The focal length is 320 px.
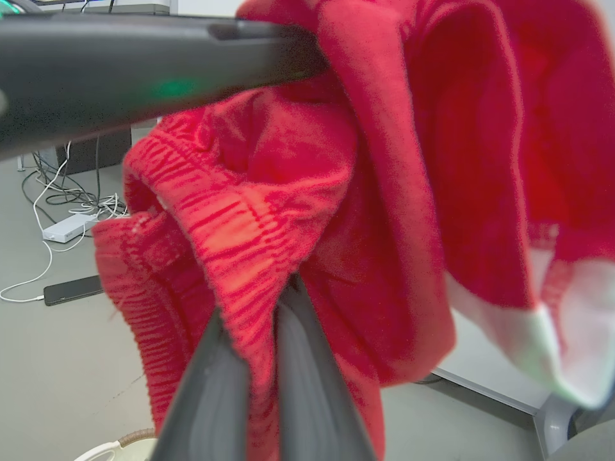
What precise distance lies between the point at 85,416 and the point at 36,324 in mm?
326

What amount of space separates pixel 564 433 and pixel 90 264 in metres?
1.261

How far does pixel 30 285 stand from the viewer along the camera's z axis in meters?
0.805

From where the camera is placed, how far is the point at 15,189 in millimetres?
1354

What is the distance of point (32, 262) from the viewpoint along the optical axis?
89.4 cm

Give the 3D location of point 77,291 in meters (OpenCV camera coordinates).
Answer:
(-0.652, 0.176, 0.812)

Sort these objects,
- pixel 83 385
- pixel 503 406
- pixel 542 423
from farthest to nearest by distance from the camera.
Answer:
pixel 503 406 > pixel 542 423 > pixel 83 385

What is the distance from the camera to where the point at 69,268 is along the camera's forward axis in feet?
2.961

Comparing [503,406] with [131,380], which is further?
[503,406]

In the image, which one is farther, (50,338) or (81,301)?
(81,301)

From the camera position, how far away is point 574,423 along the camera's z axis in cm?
64.2

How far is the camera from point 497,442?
670mm

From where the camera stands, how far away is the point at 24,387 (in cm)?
55.0

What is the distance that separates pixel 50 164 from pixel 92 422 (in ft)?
5.281

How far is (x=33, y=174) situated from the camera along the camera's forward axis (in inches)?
60.43

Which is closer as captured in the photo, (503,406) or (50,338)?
(50,338)

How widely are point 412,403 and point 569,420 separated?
28.6 centimetres

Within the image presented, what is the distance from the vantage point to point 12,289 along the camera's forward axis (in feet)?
2.540

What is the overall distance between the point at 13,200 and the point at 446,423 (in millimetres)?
1800

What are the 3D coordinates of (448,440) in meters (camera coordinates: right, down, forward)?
(0.279, 0.420, 0.653)

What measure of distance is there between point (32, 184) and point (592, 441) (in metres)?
2.096

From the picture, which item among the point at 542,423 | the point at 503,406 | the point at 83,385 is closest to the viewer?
the point at 83,385

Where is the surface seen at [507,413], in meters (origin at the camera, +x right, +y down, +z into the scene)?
(0.441, 0.407, 0.739)
